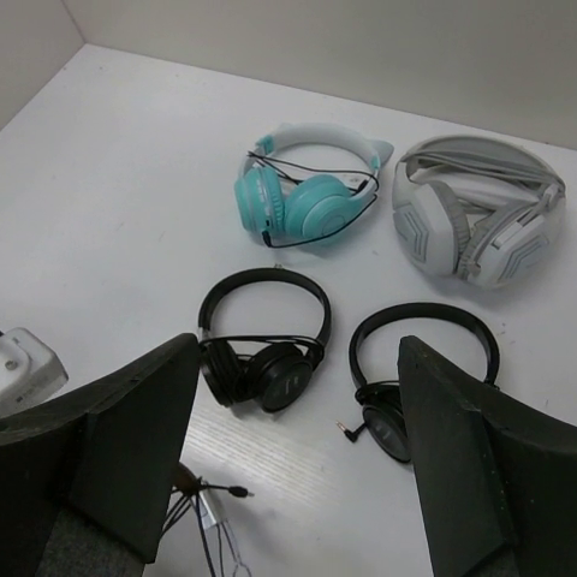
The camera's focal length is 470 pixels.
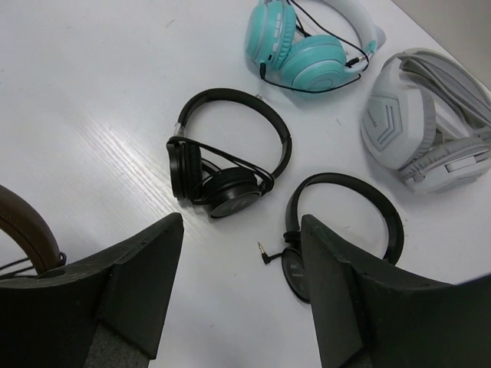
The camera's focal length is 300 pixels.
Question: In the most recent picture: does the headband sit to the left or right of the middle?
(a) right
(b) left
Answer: a

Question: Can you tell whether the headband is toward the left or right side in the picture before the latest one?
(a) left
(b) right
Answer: b

